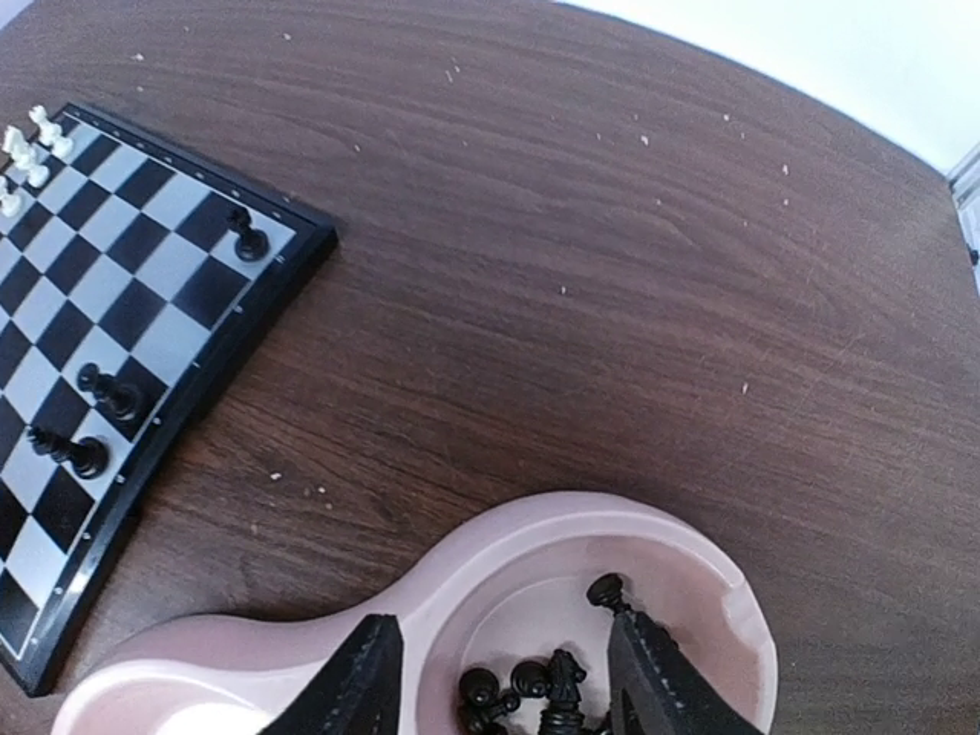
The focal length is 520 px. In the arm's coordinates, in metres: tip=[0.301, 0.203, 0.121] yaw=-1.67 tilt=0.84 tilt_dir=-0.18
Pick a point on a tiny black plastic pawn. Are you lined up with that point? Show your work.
Tiny black plastic pawn: pixel (529, 677)
Where the gripper would land if it went straight down: (482, 613)
Offset right in the picture ≈ 0.019 m
Offset up in the picture ≈ -0.027 m
Picture right, in the arm's axes = (cos(yaw), sin(yaw)) = (cos(-1.67), sin(-1.67)) = (-0.099, -0.995)
Picture up, in the arm's axes = (-sin(yaw), cos(yaw)) = (0.995, -0.099)
Move = offset right * picture right + offset up * picture up = 0.019 * (-0.099, -0.995) + (-0.027) * (0.995, -0.099) = (-0.029, -0.016) m
Target = tip + move = (0.301, 0.203) + (-0.029, -0.016) = (0.272, 0.187) m
Distance to move = sqrt((-0.029)^2 + (-0.016)^2) = 0.033 m
Lined up (within 0.02 m)? 0.033 >= 0.02, so no
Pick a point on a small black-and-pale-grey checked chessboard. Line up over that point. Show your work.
Small black-and-pale-grey checked chessboard: pixel (124, 276)
Where the gripper would land if it went straight down: (482, 613)
Offset right in the picture ≈ -0.185 m
Offset up in the picture ≈ 0.144 m
Picture right, in the arm's axes = (cos(yaw), sin(yaw)) = (cos(-1.67), sin(-1.67)) = (-0.099, -0.995)
Picture up, in the arm's axes = (-sin(yaw), cos(yaw)) = (0.995, -0.099)
Move = offset right * picture right + offset up * picture up = -0.185 * (-0.099, -0.995) + 0.144 * (0.995, -0.099) = (0.162, 0.170) m
Target = tip + move = (0.301, 0.203) + (0.162, 0.170) = (0.463, 0.373) m
Distance to move = sqrt(0.162^2 + 0.170^2) = 0.235 m
Lined up before the move (within 0.02 m)? 0.235 >= 0.02, so no
